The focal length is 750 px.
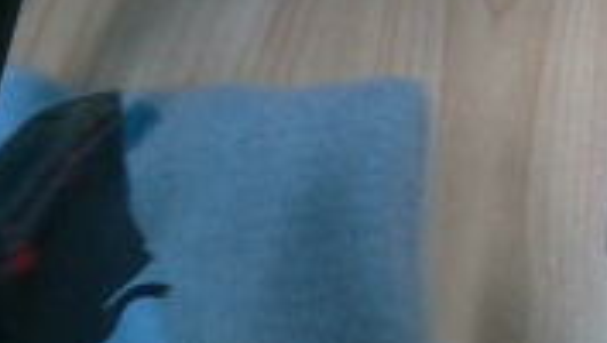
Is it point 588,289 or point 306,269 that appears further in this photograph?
point 588,289

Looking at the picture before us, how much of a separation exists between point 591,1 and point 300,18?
0.235 ft

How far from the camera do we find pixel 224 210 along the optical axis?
0.135 meters

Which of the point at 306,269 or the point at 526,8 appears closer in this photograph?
the point at 306,269

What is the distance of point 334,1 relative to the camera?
191mm

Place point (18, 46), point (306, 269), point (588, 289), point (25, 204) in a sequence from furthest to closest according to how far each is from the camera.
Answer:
point (18, 46), point (588, 289), point (306, 269), point (25, 204)

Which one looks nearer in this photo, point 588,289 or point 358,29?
point 588,289

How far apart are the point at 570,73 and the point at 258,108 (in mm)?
73

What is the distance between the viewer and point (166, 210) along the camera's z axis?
0.466 ft

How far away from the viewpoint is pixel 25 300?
72 millimetres

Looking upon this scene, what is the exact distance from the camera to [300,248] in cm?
12.6

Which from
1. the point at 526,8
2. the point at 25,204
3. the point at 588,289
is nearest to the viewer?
the point at 25,204

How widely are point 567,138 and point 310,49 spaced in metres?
0.066

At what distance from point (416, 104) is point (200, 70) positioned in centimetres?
7.6

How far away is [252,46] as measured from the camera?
0.191 metres

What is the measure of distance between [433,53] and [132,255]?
0.331 ft

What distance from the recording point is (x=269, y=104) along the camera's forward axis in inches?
5.67

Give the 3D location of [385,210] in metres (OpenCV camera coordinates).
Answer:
(0.014, 0.006, 0.124)

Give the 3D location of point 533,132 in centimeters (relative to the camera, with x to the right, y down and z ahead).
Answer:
(5.0, -0.9, 16.3)

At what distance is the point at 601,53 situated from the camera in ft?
0.549

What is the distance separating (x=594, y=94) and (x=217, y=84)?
90mm

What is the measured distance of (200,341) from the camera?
5.16 inches

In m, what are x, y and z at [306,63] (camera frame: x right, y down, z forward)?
(0.001, -0.027, 0.185)
